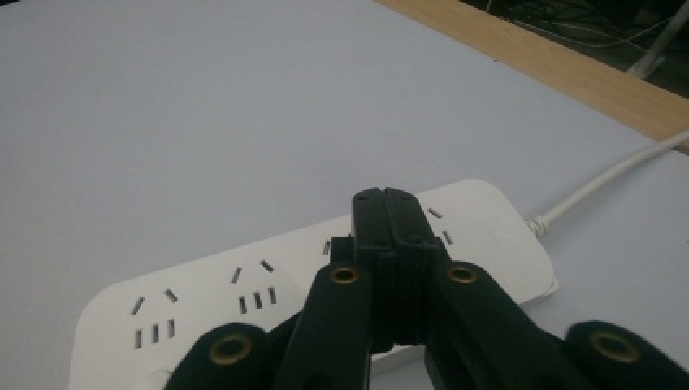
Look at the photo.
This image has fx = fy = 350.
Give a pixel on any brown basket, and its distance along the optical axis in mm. I can't see the brown basket here.
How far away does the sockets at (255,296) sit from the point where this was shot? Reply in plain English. Its depth is about 150 millimeters.
